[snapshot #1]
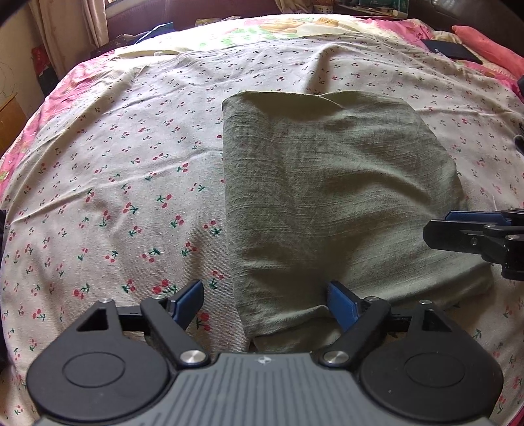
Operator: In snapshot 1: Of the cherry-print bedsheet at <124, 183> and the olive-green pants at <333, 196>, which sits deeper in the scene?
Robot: The cherry-print bedsheet
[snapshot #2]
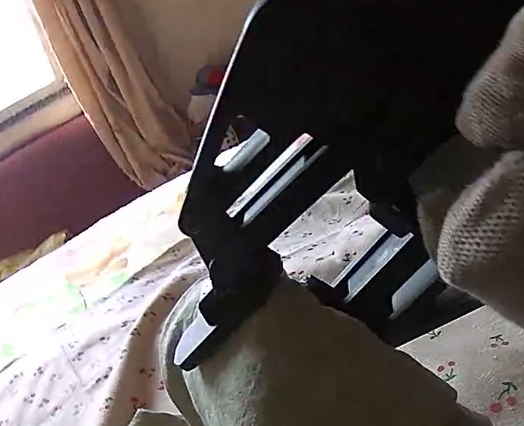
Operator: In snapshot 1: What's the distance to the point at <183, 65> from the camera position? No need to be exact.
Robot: 41 cm
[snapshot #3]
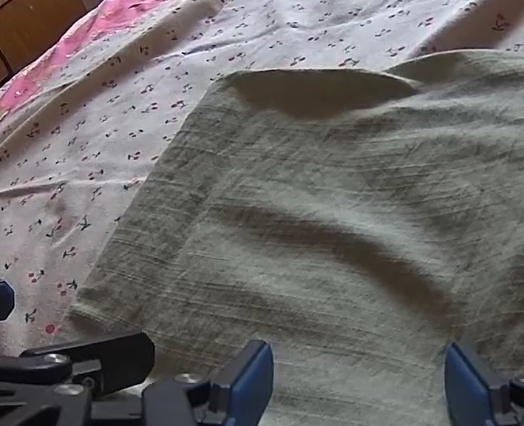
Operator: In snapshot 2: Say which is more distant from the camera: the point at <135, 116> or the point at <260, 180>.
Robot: The point at <135, 116>
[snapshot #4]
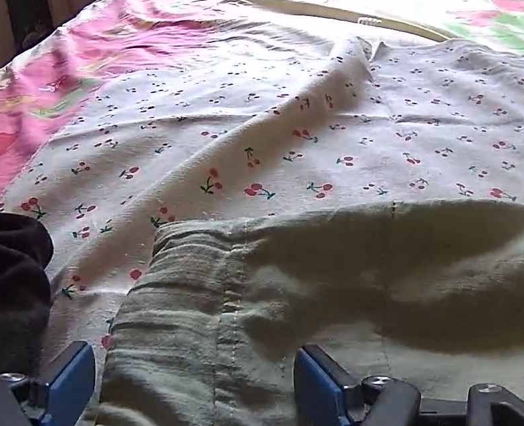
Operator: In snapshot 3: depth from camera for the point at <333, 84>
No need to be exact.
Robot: 28 cm
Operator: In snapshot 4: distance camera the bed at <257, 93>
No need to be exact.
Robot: 42 cm
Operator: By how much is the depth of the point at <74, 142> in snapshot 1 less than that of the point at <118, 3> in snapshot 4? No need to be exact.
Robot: 79 cm
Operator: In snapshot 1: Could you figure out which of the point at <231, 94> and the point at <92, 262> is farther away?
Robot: The point at <231, 94>
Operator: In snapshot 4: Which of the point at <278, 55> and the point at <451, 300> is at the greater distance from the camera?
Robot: The point at <278, 55>
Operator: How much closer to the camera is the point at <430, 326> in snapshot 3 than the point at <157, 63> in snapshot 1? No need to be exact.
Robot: 27 cm
